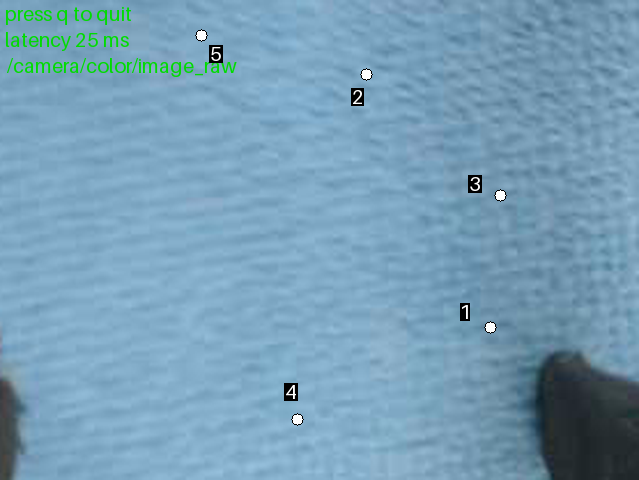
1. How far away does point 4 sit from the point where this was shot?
That's 14.6 cm.
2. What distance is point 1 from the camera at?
About 14.4 cm.
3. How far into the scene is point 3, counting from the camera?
Approximately 14.1 cm.
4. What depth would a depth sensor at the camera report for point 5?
Depth: 13.8 cm.
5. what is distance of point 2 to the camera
Roughly 13.9 cm.
